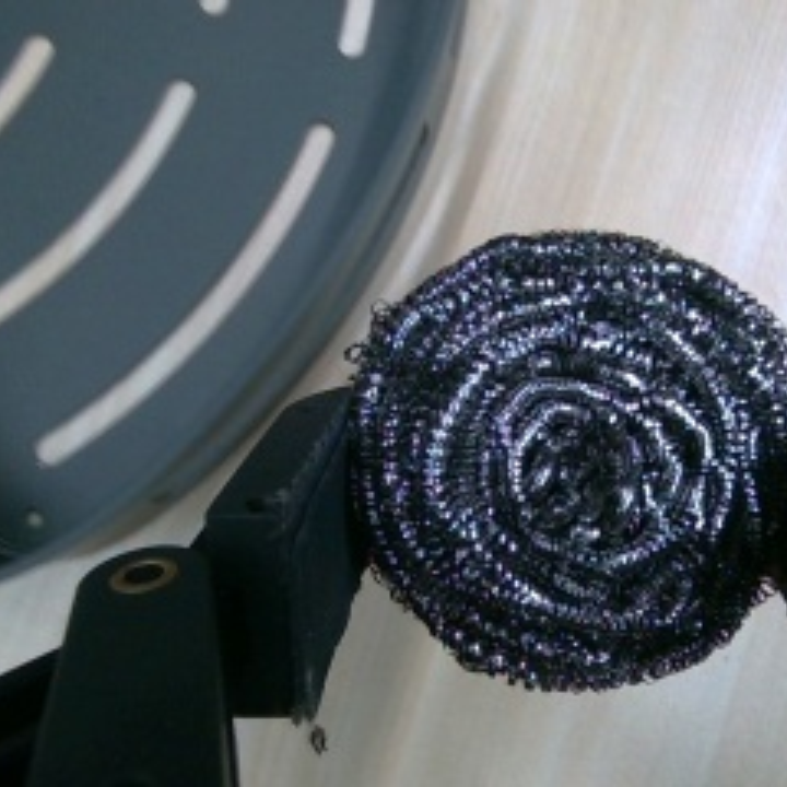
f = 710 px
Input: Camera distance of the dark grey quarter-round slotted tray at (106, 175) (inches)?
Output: 7.6 inches
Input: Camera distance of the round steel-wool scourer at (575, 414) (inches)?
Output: 3.3 inches
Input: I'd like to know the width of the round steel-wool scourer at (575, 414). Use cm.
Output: 5.3 centimetres
